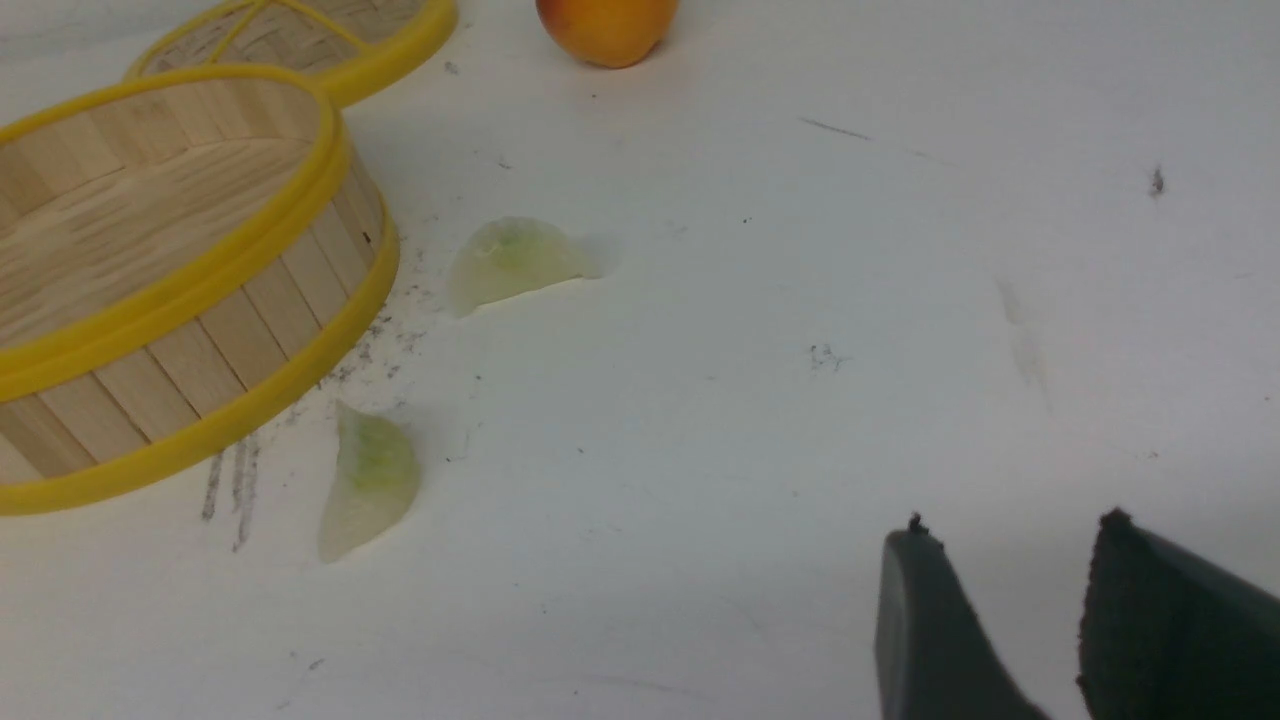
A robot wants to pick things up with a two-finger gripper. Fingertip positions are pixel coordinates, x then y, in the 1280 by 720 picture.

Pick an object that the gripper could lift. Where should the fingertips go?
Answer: [[317, 481], [447, 460]]

